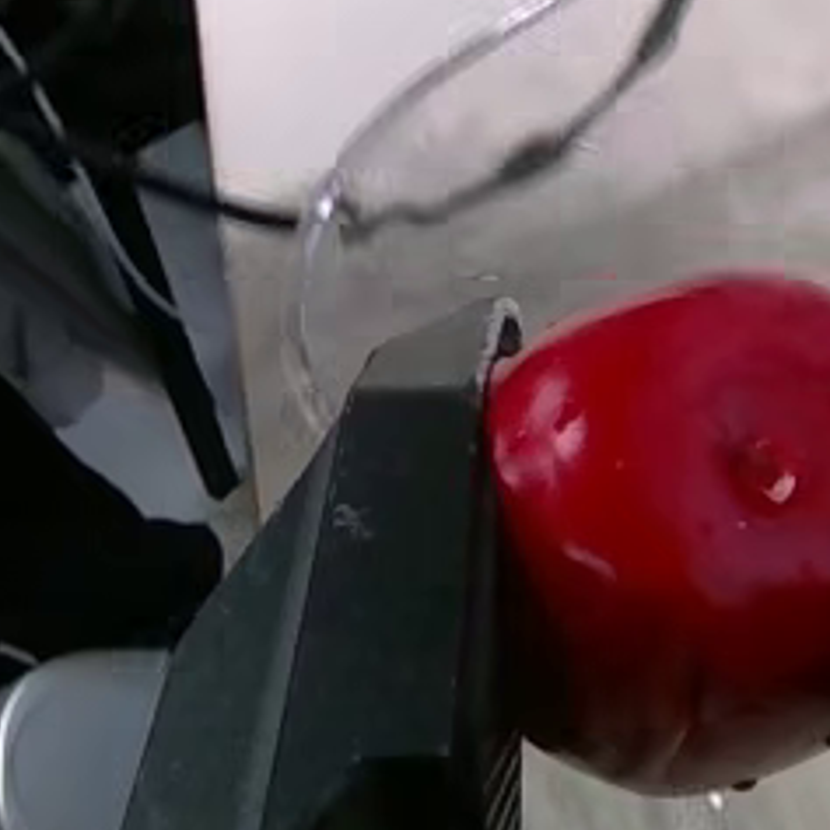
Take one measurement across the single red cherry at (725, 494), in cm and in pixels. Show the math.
Real size: about 2.9 cm
Edges: (711, 279), (746, 789)
Size in pixels = sqrt((746 - 711)^2 + (789 - 279)^2) = 511 px
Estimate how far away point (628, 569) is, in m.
0.069
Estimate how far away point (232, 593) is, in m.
0.067
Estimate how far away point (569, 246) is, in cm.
29.4
